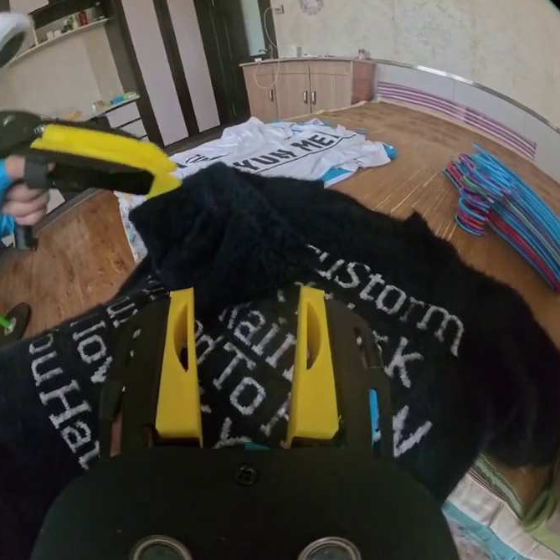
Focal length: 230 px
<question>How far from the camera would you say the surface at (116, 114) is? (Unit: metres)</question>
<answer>2.063 m.</answer>
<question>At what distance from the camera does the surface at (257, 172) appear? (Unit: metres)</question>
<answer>0.637 m.</answer>
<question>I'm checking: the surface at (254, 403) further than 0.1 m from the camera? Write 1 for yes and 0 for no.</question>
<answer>1</answer>
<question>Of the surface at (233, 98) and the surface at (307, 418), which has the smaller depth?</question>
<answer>The surface at (307, 418).</answer>
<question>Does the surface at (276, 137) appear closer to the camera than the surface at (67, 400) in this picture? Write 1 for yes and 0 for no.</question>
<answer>0</answer>
